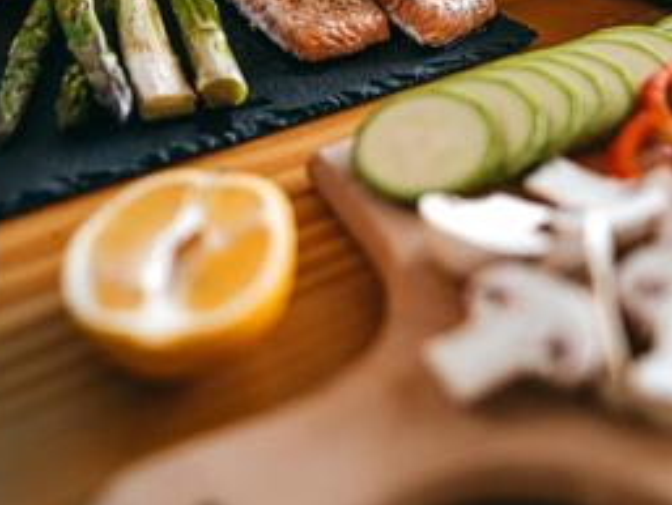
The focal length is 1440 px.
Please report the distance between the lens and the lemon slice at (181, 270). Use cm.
47.8

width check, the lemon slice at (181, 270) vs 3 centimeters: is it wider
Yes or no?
Yes

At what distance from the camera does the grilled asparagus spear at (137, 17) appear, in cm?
62.4

